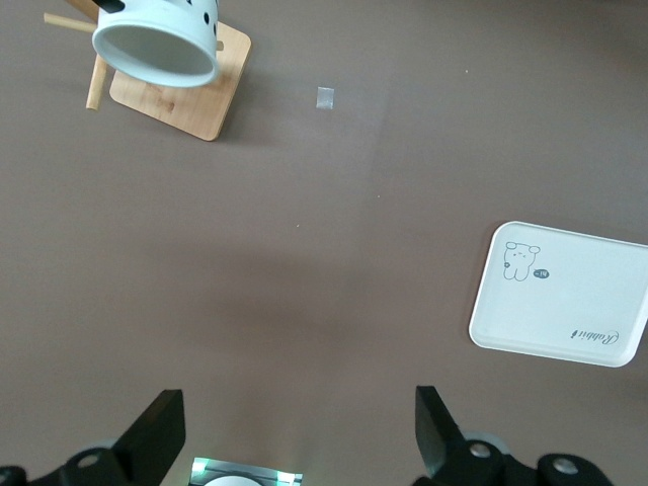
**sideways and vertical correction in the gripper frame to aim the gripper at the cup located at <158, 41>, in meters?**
The gripper should go 0.128m left and 0.216m up.

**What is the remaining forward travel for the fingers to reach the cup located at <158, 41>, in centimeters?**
Looks like 17.2cm.

